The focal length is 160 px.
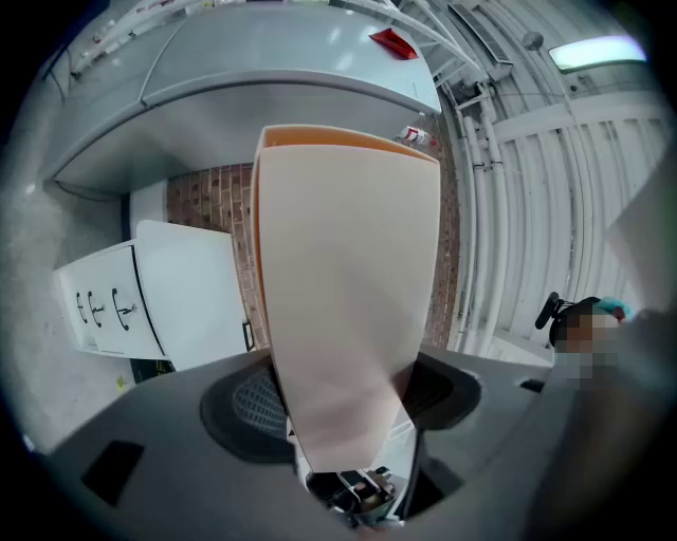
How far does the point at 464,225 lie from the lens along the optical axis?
1308 mm

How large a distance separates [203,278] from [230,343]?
31.5cm

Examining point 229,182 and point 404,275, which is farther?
point 229,182

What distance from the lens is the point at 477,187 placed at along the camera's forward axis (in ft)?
3.375

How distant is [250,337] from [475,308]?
1.840 meters

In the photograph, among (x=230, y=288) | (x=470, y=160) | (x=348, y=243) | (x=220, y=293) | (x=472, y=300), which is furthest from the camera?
(x=472, y=300)

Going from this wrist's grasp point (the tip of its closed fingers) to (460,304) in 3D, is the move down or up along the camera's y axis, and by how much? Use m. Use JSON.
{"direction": "down", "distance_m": 0.337}

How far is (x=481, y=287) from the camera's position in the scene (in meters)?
1.165

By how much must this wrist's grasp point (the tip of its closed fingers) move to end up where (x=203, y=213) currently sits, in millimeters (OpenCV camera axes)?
(-750, -353, 573)

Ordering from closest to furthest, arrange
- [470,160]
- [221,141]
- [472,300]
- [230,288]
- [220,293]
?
[221,141], [220,293], [230,288], [470,160], [472,300]

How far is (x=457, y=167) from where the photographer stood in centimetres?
121.5

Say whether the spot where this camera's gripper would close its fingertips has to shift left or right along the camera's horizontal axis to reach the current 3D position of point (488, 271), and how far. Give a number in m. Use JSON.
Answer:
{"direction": "right", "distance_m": 1.325}

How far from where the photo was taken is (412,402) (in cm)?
8.6

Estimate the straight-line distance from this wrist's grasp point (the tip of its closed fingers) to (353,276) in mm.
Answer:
69

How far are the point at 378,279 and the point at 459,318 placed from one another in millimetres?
1973

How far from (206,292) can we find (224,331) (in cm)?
19.5

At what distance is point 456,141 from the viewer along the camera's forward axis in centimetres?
117.9

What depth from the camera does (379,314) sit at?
0.226ft

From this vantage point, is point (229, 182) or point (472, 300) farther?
point (472, 300)

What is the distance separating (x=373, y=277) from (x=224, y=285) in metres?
0.793

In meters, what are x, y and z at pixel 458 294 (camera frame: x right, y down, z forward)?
(1.259, 0.270, 1.469)

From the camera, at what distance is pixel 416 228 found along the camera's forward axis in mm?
63

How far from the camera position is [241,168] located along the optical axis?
708 millimetres

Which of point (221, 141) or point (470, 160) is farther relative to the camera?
point (470, 160)

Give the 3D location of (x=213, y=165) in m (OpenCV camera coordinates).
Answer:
(-0.634, -0.518, 0.584)

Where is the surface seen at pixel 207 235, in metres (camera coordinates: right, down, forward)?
(-0.513, -0.132, 0.506)

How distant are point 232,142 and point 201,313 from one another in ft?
2.116
